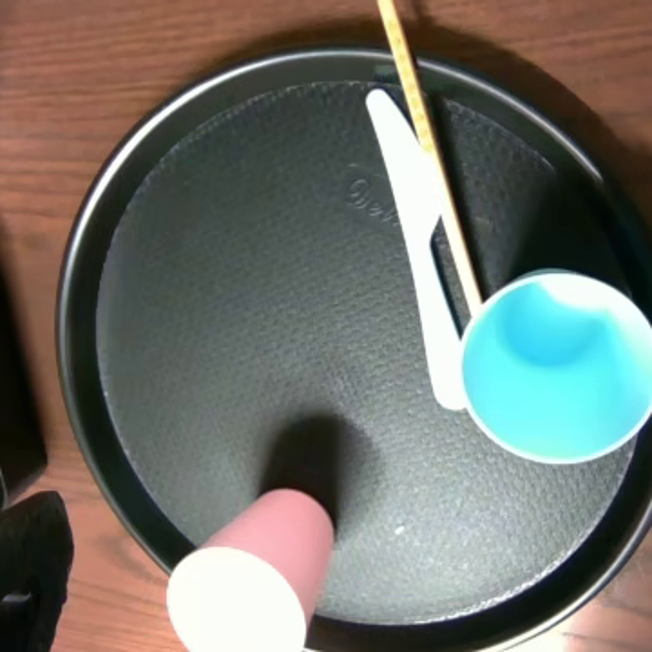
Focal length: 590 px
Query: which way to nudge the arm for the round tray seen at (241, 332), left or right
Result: left
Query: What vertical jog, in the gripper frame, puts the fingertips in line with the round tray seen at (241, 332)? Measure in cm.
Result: down by 8.1
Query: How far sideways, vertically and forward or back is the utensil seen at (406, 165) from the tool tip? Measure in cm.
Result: right by 1.8; up by 2.0; forward by 23.4
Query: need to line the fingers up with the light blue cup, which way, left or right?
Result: right
